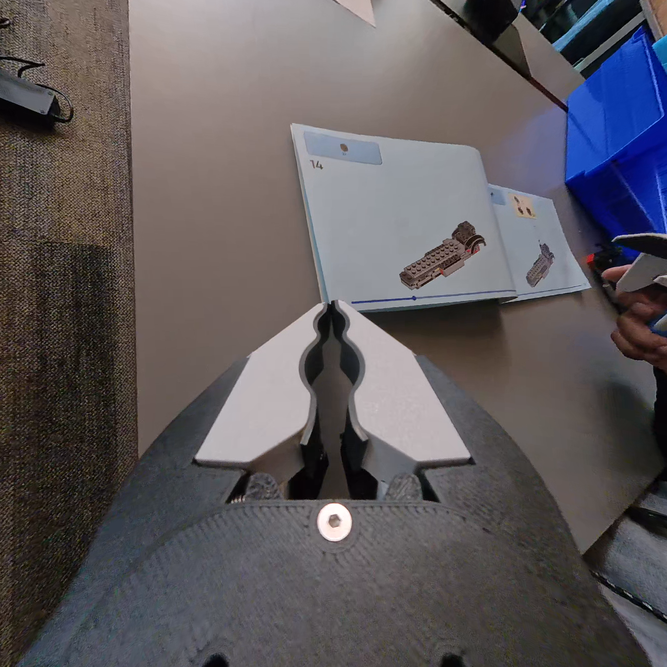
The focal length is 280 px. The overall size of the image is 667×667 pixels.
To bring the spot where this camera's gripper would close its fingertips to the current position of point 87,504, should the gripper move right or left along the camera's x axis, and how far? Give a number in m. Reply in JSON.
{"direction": "left", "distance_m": 0.605}

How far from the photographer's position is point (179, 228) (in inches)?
5.17

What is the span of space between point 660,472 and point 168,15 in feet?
2.110

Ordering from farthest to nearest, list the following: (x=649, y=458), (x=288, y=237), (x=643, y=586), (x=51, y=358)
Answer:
(x=51, y=358), (x=649, y=458), (x=643, y=586), (x=288, y=237)

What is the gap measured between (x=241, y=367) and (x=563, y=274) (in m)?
0.400

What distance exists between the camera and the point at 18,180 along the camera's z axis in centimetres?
75.7

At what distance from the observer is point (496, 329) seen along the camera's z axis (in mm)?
243

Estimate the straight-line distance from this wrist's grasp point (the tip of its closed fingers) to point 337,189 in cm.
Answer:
8.2

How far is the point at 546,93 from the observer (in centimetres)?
47.4

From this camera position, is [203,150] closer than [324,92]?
Yes

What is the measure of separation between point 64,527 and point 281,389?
0.951 m

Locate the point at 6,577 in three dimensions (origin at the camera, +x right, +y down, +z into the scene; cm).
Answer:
(-70.1, 52.3, 59.9)

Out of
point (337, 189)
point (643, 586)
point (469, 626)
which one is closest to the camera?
point (469, 626)

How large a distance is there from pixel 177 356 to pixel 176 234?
57 mm

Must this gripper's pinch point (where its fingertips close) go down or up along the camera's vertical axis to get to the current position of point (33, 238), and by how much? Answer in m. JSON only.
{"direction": "up", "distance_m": 0.236}

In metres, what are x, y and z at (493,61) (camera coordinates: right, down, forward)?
(0.215, -0.366, 0.377)

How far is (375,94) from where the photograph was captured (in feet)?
0.754

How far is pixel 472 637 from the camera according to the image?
0.038m

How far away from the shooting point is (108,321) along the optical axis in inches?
31.07

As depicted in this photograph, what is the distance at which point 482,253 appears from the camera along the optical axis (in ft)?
0.694

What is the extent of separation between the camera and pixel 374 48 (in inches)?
9.57

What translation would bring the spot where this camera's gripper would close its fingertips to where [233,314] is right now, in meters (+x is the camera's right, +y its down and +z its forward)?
(-0.048, 0.007, -0.017)

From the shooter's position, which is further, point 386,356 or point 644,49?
point 644,49

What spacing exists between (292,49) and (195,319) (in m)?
0.204

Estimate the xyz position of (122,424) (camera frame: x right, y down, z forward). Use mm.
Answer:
(-572, 246, 758)

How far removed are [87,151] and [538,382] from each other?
1265 millimetres

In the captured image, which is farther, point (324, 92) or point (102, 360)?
point (102, 360)
